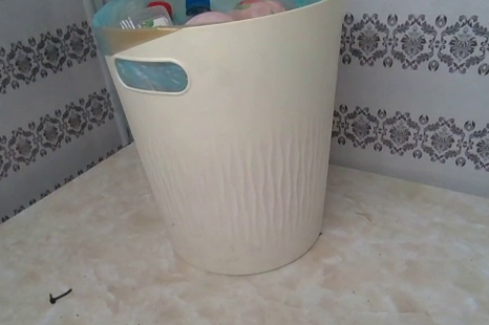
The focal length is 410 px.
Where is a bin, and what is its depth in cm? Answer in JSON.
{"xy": [238, 136], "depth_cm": 39.0}
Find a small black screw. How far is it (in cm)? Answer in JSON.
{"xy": [56, 299], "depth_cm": 51.9}
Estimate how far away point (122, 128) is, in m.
0.923
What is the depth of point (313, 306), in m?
0.465
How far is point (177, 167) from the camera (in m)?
0.428
